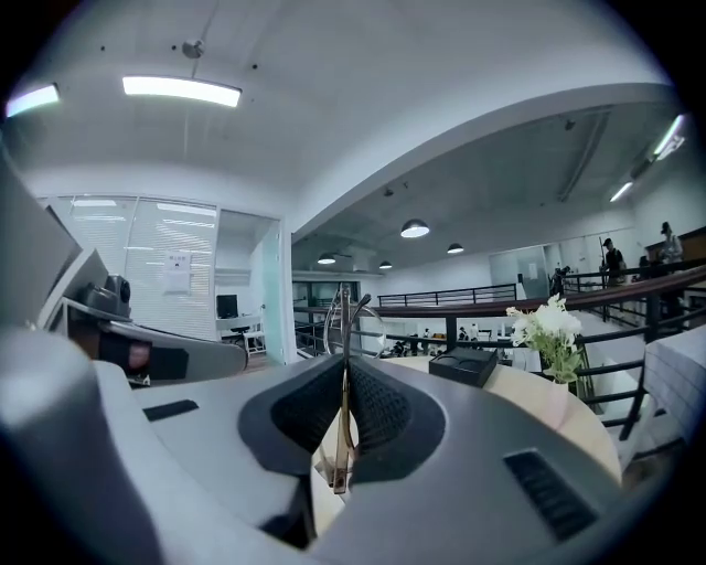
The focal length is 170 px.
Is pixel (207, 231) in excess of 0.95m from the lens?
=> Yes
Tell me how far into the scene pixel (477, 269) sits, measured from the camera. Use m. Roughly is fine.
=> 4.4
Give me the direct distance from pixel (434, 147) to pixel (235, 351). Use m. Roughly is fine.
=> 1.4
Find the distance between pixel (235, 351) and the camera. Use m. Roughly is fine.
=> 0.1
